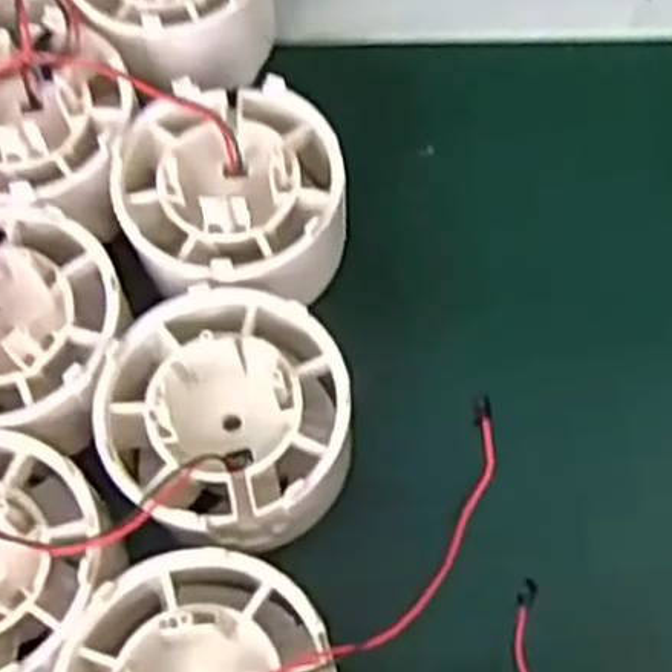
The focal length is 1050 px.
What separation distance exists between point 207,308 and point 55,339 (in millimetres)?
33

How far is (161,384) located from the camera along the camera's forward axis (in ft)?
0.738

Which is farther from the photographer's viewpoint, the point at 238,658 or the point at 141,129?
the point at 141,129

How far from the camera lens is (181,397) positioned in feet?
0.749

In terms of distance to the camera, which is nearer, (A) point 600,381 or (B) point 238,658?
(B) point 238,658

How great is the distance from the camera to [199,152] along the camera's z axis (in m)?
0.252

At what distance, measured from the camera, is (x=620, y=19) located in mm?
302

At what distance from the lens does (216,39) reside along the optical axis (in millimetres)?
266

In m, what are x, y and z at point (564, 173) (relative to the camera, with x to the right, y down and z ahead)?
(0.065, -0.046, 0.294)

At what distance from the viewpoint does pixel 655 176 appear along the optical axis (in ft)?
0.957

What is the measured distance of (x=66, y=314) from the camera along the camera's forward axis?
0.233 metres

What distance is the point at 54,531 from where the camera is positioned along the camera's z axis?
0.698ft

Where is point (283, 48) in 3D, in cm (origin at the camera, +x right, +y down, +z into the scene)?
(-1.4, -8.1, 29.7)

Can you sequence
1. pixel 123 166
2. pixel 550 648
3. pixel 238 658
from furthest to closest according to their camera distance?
1. pixel 550 648
2. pixel 123 166
3. pixel 238 658

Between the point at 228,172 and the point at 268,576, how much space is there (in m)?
0.100

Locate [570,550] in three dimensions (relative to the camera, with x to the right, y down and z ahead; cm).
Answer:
(6.5, 6.0, 28.8)

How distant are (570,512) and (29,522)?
148 mm

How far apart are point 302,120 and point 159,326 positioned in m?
0.061

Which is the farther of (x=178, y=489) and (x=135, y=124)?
(x=135, y=124)

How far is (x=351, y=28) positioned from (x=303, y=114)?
6.4 centimetres

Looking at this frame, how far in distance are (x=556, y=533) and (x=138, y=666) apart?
0.131m

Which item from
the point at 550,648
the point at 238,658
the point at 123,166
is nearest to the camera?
the point at 238,658

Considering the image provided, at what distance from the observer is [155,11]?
0.263 metres
